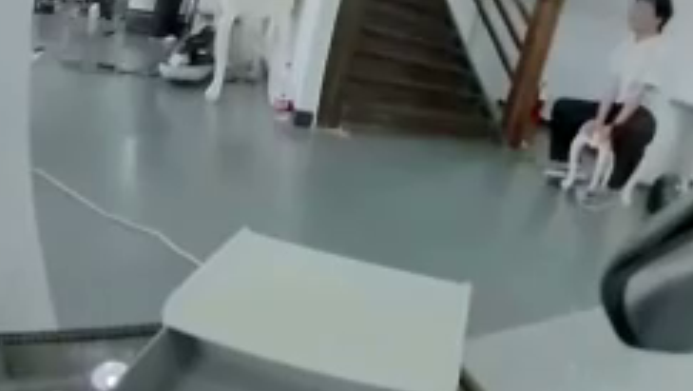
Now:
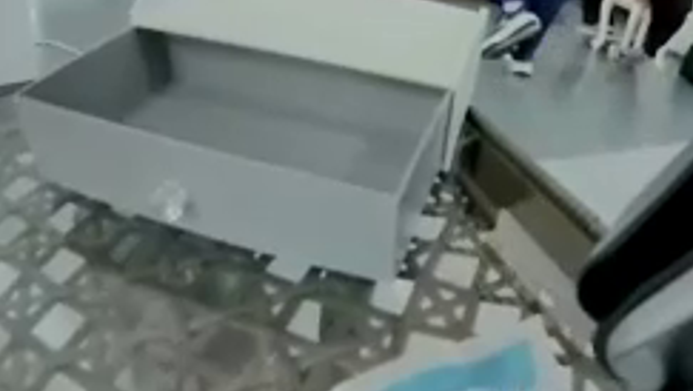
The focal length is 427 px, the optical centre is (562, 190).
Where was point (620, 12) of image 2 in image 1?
[589, 152]
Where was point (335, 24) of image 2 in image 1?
[343, 326]
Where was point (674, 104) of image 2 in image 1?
hidden
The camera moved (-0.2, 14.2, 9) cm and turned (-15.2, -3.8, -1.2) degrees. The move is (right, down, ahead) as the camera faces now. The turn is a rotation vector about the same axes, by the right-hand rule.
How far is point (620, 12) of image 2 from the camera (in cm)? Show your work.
In image 1: (589, 152)
Lens distortion: too large to triangulate
Depth by eye: about 244.7 cm
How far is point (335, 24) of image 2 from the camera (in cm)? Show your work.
In image 1: (343, 326)
Lens distortion: too large to triangulate
Depth by eye: about 28.2 cm
